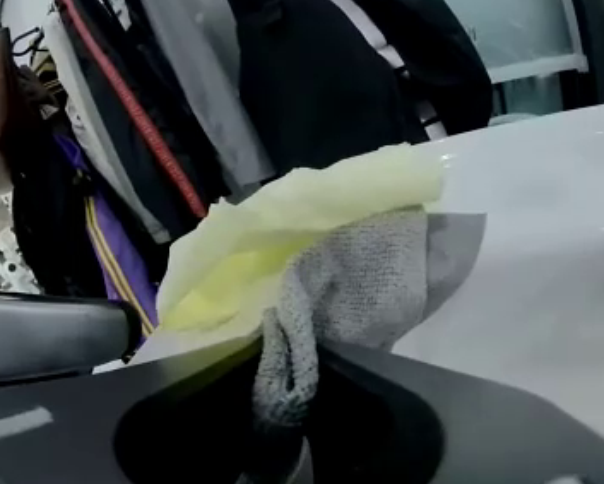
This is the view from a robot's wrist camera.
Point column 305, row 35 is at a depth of 22.7 cm.
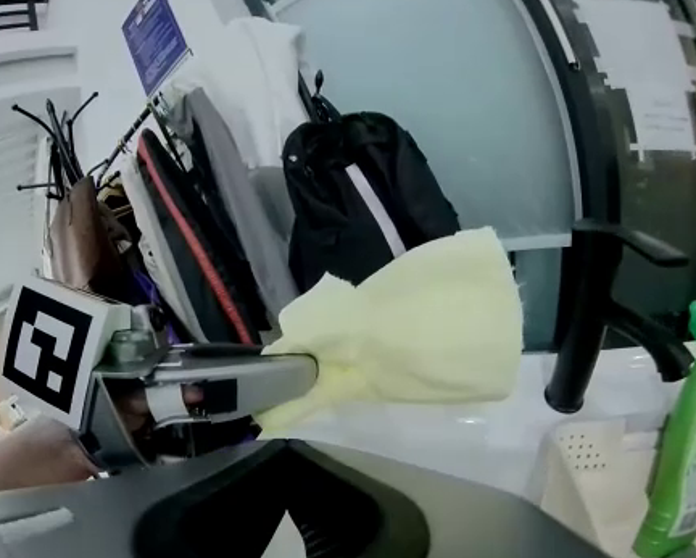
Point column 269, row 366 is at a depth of 13.0 cm.
